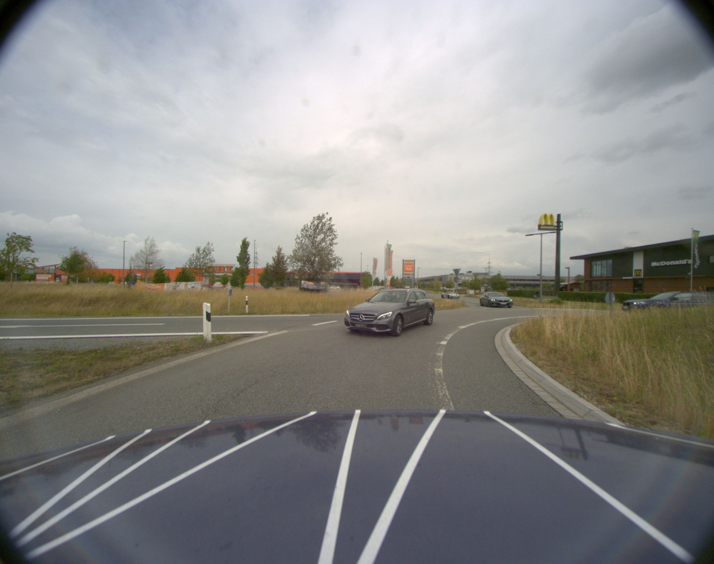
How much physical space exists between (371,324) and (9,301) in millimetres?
25960

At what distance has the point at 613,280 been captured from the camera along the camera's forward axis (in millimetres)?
49464

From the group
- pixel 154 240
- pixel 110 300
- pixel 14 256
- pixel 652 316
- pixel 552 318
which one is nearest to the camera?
pixel 652 316

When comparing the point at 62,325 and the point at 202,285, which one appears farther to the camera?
the point at 202,285

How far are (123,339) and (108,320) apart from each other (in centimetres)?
661

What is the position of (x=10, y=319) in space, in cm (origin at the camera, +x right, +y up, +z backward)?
(-1719, -173, -1239)

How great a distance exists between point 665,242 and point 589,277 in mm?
17878

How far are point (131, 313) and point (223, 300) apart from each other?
5.50 metres

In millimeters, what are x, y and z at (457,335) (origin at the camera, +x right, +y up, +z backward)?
(3310, -1677, -8389)

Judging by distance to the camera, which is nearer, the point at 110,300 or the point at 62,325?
the point at 62,325

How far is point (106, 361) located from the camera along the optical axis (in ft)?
18.6

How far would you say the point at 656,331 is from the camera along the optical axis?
658 centimetres

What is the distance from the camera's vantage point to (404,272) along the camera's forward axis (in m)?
48.6

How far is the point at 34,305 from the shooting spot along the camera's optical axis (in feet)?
55.4

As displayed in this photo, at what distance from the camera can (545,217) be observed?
60.8 meters

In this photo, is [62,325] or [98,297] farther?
[98,297]

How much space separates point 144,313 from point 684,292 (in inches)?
2602

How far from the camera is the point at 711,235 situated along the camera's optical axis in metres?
33.1

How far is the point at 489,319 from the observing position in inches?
495

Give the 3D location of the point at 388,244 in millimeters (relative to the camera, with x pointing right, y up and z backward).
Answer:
(4971, 6641, -41891)

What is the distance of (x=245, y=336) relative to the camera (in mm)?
8261

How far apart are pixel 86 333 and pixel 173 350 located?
4.97 m

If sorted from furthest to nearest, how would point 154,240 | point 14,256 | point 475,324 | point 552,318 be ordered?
1. point 154,240
2. point 14,256
3. point 475,324
4. point 552,318
